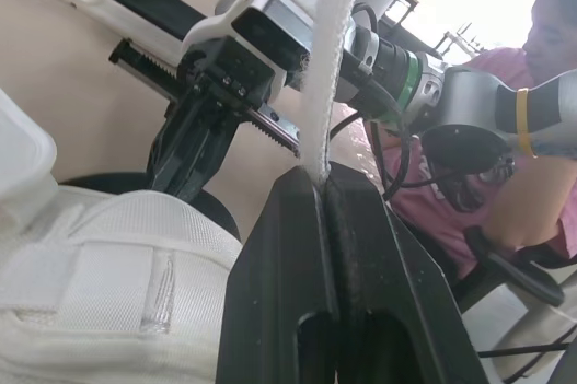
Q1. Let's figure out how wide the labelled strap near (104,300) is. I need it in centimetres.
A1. 2.4 cm

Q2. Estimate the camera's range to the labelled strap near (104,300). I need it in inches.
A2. 5.1 in

